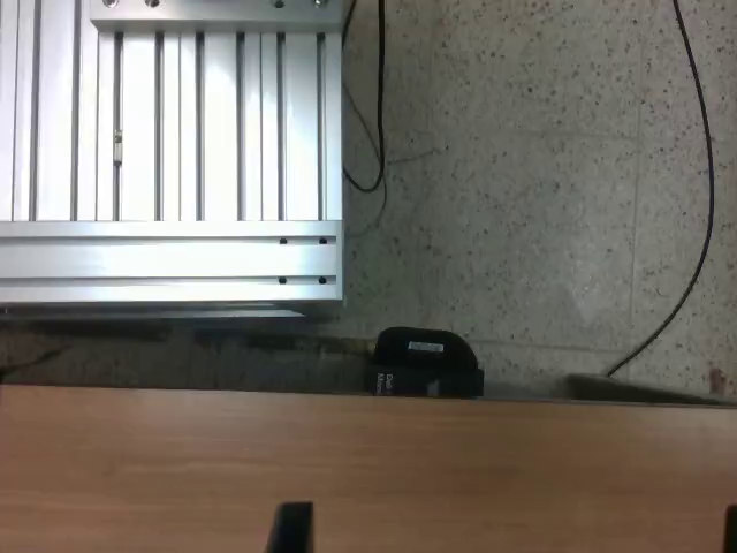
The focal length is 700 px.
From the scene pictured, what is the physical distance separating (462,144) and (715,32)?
1.765 feet

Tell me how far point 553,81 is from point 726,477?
36.37 inches

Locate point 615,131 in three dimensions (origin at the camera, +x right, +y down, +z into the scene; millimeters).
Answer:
(467, -276, 1335)

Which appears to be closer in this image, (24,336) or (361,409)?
(361,409)

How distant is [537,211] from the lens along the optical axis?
4.303 ft

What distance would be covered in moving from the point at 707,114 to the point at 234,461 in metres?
1.174

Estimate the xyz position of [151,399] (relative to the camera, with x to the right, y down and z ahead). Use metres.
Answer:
(-0.173, 0.097, 0.568)

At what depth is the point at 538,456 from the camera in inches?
22.63

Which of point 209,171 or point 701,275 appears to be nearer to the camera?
point 209,171

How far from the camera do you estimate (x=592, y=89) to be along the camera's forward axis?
1336 mm

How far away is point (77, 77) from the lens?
523 millimetres

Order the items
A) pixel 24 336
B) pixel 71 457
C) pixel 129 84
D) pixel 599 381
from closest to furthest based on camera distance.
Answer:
pixel 129 84 → pixel 71 457 → pixel 599 381 → pixel 24 336

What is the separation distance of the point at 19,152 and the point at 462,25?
3.272 feet

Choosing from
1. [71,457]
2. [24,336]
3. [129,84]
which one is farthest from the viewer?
[24,336]

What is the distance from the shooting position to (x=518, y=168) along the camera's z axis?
1.316 m

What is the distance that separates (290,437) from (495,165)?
87.2cm

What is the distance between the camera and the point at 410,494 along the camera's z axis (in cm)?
56.9

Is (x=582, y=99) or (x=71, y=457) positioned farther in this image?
(x=582, y=99)

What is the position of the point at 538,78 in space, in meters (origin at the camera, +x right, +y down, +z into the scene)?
(0.321, -0.375, 1.329)

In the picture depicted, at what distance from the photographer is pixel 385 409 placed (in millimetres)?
574

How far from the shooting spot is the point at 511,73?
1.326 m

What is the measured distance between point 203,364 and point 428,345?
548mm

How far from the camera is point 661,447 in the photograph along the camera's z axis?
579mm
